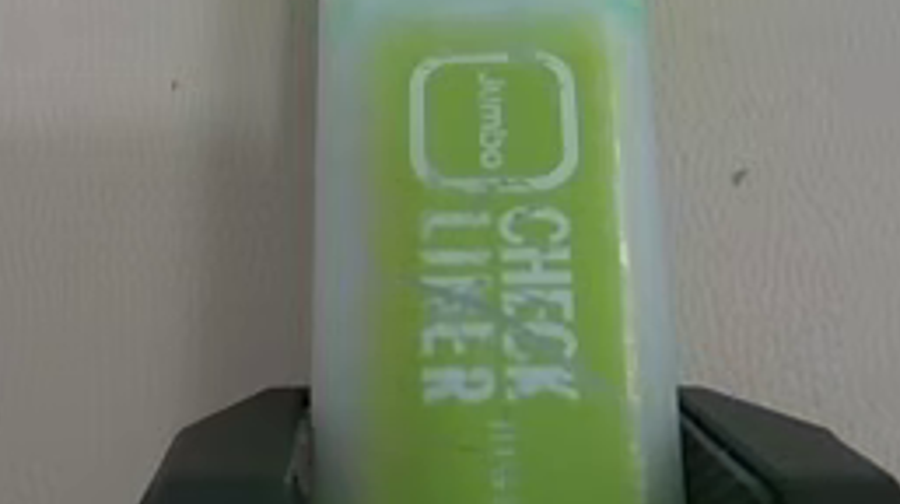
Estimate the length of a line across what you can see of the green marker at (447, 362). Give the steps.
True span ≈ 2.4 cm
Edges: (313, 362), (670, 362)
Apparent span = 670 - 313 = 357 px
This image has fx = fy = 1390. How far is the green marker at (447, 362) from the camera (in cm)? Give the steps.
Depth = focal length * true span / apparent span = 1390 * 2.4 / 357 = 9.3 cm
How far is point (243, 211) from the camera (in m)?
0.110
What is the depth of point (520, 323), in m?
0.090
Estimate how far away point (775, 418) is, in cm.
9.0
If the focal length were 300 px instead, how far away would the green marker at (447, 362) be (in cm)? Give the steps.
Depth = focal length * true span / apparent span = 300 * 2.4 / 357 = 2.0 cm
